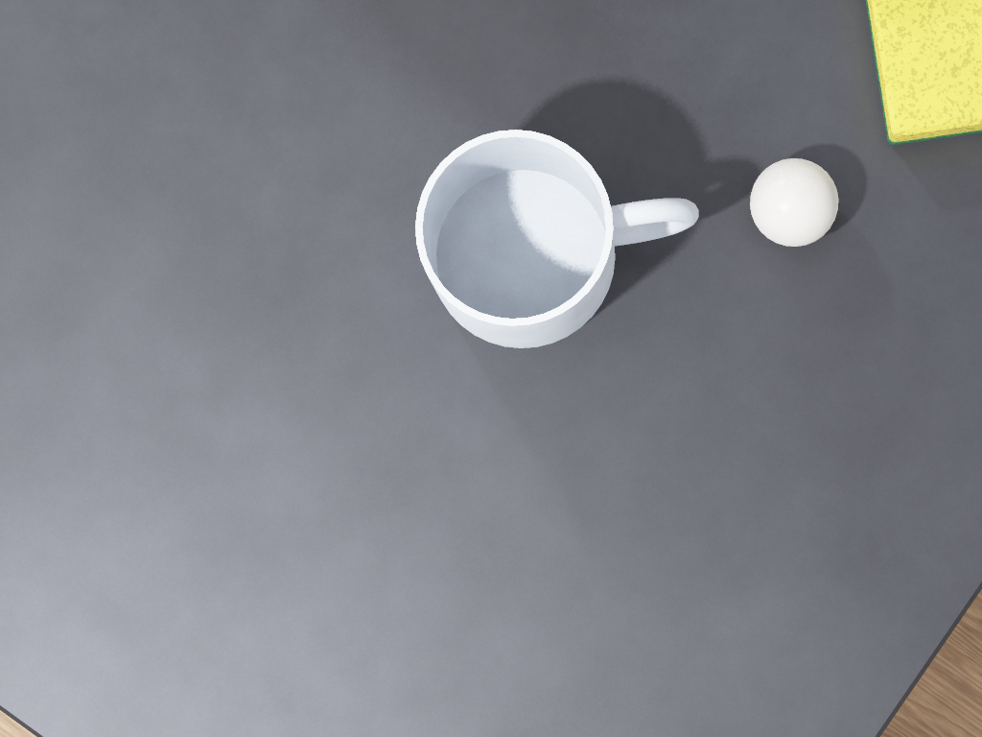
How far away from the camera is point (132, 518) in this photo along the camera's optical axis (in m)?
1.246

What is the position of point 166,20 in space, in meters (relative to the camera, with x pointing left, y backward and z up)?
(0.145, -1.268, 0.155)

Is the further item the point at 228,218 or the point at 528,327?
the point at 228,218

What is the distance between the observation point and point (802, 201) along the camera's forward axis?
1.207 m

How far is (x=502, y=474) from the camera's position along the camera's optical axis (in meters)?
1.239

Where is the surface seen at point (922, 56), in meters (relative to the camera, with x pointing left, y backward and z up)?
(-0.186, -1.224, 0.135)

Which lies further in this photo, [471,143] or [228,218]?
[228,218]

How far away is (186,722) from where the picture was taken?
1.235 meters

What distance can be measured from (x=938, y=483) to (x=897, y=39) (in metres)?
0.192

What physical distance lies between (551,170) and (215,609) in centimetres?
24.1

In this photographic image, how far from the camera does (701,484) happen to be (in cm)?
123.4

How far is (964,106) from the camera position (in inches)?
48.05

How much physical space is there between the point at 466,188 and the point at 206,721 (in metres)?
0.258

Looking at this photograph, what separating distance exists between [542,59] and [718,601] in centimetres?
25.1

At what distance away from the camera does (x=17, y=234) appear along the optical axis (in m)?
1.262

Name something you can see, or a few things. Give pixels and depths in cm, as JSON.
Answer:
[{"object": "mug", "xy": [528, 236], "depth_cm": 124.5}]

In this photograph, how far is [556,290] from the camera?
124.2cm
